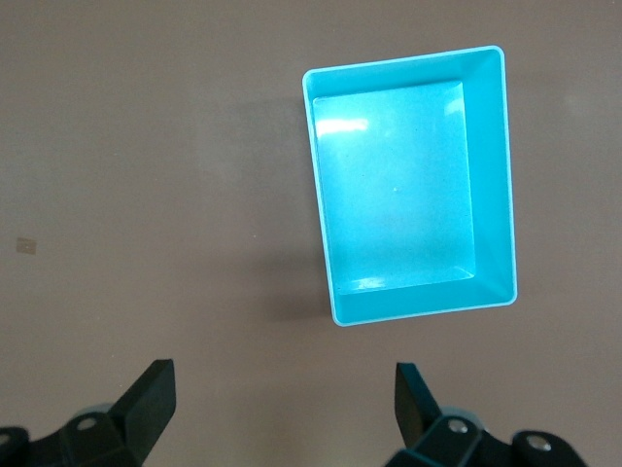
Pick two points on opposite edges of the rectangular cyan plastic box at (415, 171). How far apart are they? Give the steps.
Actual span ≈ 31.6 cm
Opposite edges: (401, 58), (434, 312)
Apparent span = √((434 - 401)² + (312 - 58)²) = 256 px
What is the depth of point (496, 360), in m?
0.593
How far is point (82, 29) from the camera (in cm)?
52.7
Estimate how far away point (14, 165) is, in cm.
55.3
